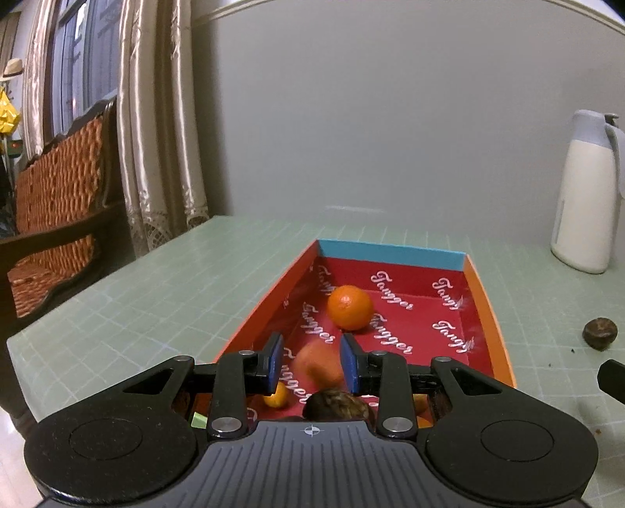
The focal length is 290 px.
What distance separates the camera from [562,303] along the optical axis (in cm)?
27.2

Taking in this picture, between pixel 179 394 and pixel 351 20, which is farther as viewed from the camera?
pixel 351 20

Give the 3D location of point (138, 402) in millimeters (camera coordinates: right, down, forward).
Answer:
(-46, 35, 62)

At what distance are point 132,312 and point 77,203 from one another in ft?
2.280

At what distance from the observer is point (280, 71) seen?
523 millimetres

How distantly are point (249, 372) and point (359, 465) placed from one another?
5.7 centimetres

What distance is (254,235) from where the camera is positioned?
0.520 m

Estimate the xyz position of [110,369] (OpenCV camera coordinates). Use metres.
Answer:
(-0.187, 0.091, 0.212)

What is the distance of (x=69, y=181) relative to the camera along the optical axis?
2.307ft

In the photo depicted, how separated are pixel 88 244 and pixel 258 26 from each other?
73.2cm

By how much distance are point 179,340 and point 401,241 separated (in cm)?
37.4

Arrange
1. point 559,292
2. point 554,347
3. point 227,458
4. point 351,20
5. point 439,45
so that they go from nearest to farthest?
point 227,458
point 554,347
point 559,292
point 439,45
point 351,20

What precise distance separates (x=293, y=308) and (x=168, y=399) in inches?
8.00

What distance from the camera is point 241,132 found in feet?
2.025

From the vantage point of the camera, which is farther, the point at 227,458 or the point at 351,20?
the point at 351,20

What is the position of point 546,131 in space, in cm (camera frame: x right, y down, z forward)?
(44.1, -26.3, 37.1)

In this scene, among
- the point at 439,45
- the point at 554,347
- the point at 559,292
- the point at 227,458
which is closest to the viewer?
the point at 227,458

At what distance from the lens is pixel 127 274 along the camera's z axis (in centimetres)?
39.1

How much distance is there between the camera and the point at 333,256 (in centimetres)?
32.4

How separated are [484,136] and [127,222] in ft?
2.860

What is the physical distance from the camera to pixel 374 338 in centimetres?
25.4

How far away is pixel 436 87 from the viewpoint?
431 millimetres

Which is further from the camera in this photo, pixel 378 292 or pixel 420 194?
pixel 420 194
